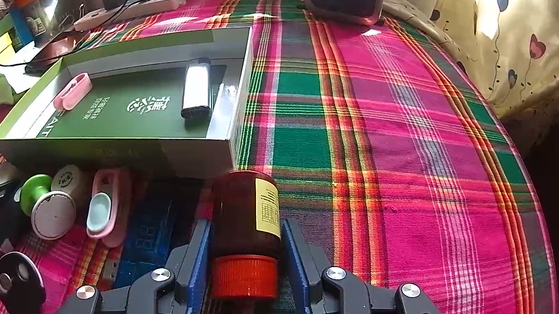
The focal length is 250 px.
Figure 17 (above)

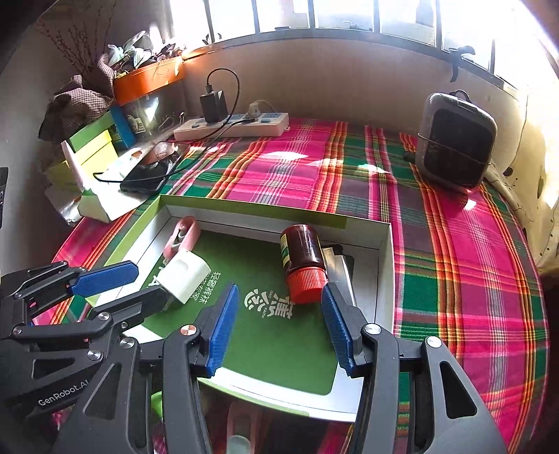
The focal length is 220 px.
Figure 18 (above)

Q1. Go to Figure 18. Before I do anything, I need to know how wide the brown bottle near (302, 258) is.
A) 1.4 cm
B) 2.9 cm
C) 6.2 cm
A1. B) 2.9 cm

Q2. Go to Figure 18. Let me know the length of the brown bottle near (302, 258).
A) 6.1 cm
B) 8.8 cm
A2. A) 6.1 cm

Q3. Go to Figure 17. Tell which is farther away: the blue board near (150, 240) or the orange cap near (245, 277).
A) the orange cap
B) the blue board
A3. B) the blue board

